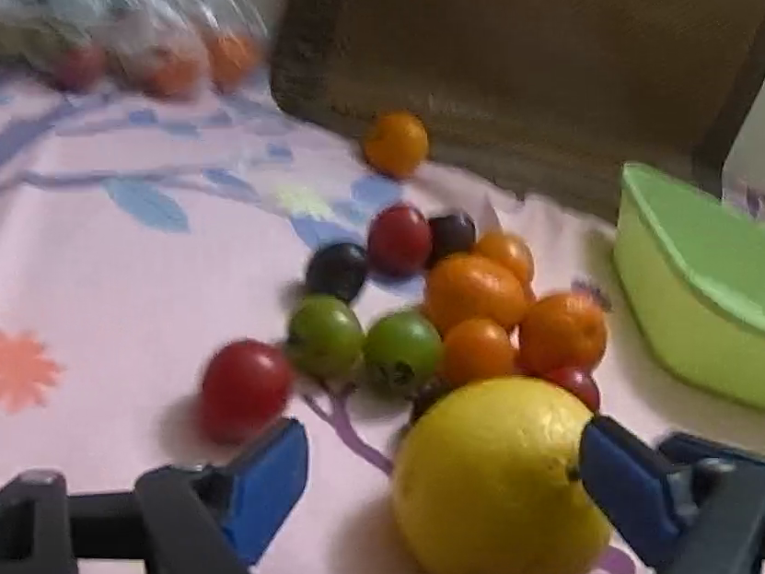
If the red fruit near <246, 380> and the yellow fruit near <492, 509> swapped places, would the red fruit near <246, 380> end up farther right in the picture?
yes
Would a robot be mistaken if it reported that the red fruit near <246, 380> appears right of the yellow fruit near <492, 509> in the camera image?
yes
